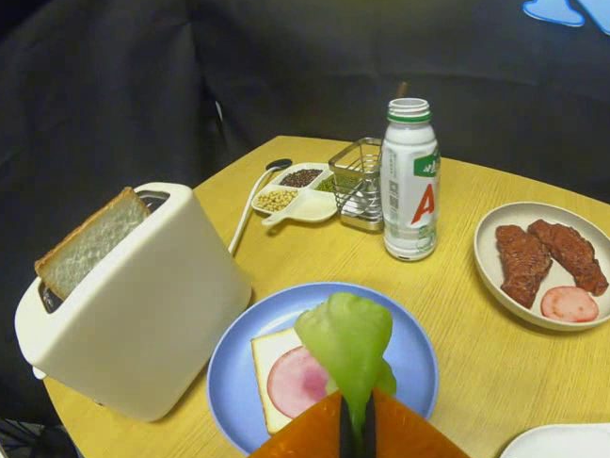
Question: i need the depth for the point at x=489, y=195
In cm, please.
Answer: 39.9 cm

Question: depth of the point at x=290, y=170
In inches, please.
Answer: 21.5 in

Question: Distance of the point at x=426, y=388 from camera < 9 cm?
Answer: no

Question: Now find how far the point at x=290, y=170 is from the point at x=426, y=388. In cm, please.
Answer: 46.0 cm

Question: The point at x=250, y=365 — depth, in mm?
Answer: 257 mm

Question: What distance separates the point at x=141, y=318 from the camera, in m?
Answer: 0.212 m

